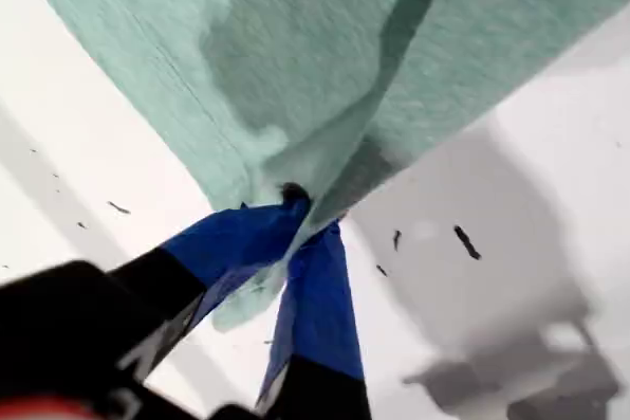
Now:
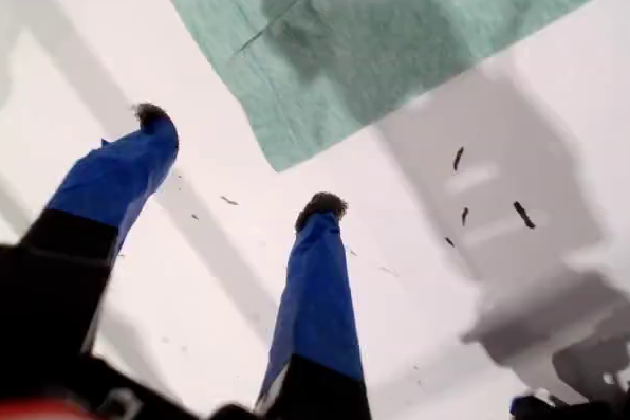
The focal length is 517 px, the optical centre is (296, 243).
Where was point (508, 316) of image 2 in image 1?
[454, 360]
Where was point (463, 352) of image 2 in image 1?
[404, 396]
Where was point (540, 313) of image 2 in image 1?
[491, 359]
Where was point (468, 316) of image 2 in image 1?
[407, 357]
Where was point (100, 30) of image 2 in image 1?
out of view
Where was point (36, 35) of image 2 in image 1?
out of view
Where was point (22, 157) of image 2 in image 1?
out of view
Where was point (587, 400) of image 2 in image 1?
out of view
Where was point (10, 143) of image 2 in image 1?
out of view
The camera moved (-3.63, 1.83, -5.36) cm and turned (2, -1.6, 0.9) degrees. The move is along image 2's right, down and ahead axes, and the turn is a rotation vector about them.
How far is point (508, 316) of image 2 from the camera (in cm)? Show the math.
Match in image 1: (454, 360)
Lens distortion: small
Without the rotation = (454, 360) rotated by (-2, 1.6, -0.9) degrees = (473, 378)
Shift in y = 378 - 316 = 62 px
Pixels from centre = 378 - 243 = 135 px
Depth = (focal length * move down - pixels from centre * move ahead) / shift = (517 * 1.83 - 135 * (-5.36)) / 62 = (946.11 - (-723.6)) / 62 = 1669.71 / 62 = 26.9 cm
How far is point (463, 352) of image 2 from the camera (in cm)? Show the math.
Match in image 1: (404, 396)
Lens distortion: small
Without the rotation = (404, 396) rotated by (-2, 1.6, -0.9) degrees = (423, 415)
Shift in y = 415 - 352 = 63 px
Pixels from centre = 415 - 243 = 172 px
Depth = (focal length * move down - pixels from centre * move ahead) / shift = (517 * 1.83 - 172 * (-5.36)) / 63 = (946.11 - (-921.92)) / 63 = 1868.03 / 63 = 29.7 cm
